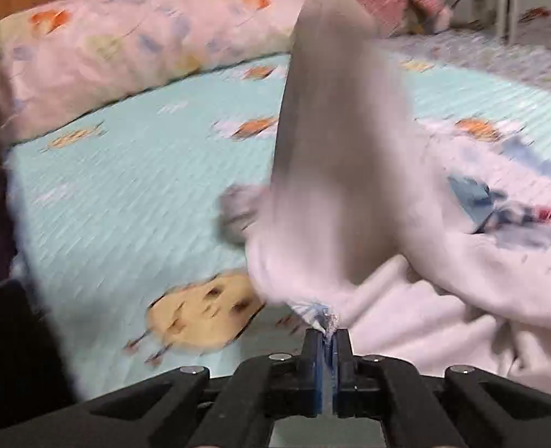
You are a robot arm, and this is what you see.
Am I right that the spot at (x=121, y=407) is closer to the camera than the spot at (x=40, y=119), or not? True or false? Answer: True
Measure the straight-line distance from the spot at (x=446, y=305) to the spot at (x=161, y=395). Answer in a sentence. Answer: A straight line from the spot at (x=446, y=305) to the spot at (x=161, y=395) would be 6.3 inches long.
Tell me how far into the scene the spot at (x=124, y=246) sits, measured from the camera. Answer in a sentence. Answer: The camera sees the spot at (x=124, y=246) at a depth of 14.8 inches.
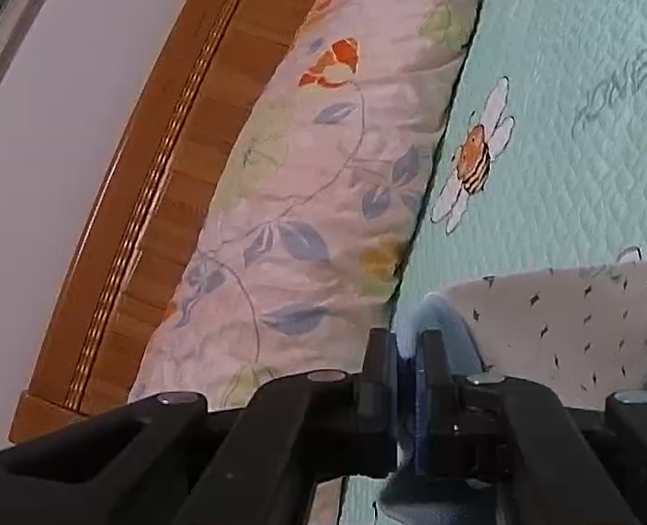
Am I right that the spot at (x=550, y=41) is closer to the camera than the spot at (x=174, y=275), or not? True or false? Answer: True
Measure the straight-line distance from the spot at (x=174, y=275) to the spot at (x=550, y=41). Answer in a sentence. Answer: A straight line from the spot at (x=174, y=275) to the spot at (x=550, y=41) would be 37.4 inches long.
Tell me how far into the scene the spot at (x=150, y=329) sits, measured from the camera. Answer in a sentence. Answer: The camera sees the spot at (x=150, y=329) at a depth of 54.0 inches.
